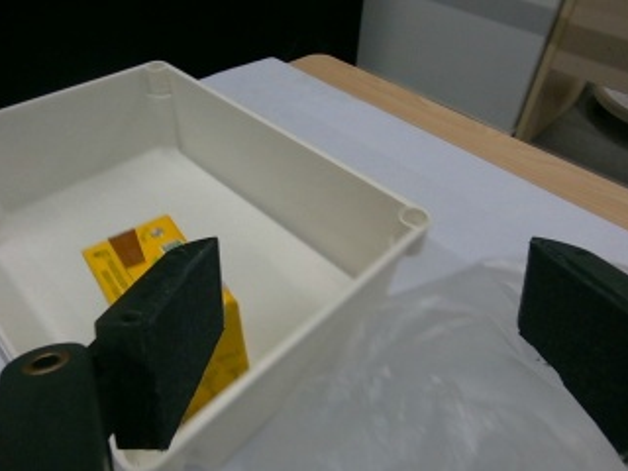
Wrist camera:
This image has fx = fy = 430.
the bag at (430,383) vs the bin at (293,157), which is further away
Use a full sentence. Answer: For the bag at (430,383) versus the bin at (293,157), the deeper object is the bin.
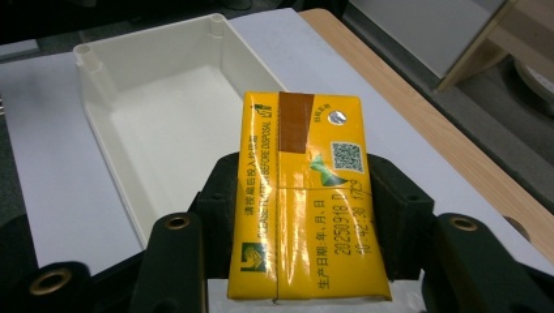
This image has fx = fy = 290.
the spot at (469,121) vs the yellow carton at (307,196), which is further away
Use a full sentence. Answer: For the spot at (469,121) versus the yellow carton at (307,196), the deeper object is the spot at (469,121).
